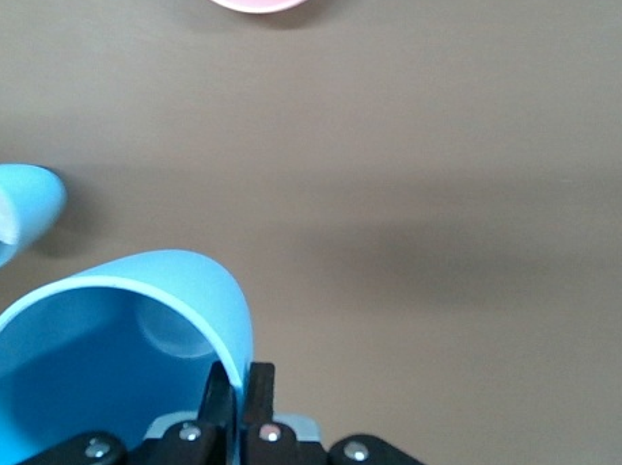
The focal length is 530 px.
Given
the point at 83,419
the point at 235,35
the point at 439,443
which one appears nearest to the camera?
the point at 83,419

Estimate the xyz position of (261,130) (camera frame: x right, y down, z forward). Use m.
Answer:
(-0.044, -0.090, 0.459)

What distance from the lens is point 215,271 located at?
0.225 m

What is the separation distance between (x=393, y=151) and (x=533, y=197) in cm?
13.2

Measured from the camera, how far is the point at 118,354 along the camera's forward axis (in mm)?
229

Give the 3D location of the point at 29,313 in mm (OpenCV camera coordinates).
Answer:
(-91, 26, 165)

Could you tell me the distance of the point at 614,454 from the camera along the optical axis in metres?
0.550

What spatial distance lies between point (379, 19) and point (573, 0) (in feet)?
0.520

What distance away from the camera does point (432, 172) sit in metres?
0.471

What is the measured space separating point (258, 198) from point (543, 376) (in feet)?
1.064

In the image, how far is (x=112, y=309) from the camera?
0.234 m

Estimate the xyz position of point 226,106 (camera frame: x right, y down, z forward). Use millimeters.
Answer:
(-75, -111, 453)

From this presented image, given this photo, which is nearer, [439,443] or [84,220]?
[84,220]

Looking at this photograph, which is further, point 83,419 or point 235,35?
point 235,35

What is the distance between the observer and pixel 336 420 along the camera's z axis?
0.541 m

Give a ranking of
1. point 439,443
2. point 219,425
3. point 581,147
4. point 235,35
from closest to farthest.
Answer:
point 219,425 < point 235,35 < point 581,147 < point 439,443

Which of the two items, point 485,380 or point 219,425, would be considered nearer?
point 219,425

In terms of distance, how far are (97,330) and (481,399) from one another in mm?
422

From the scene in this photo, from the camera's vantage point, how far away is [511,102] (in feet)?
1.488

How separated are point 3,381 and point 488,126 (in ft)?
1.353

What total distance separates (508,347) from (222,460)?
17.52 inches

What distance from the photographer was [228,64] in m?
0.443

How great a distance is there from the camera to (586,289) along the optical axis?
19.73 inches
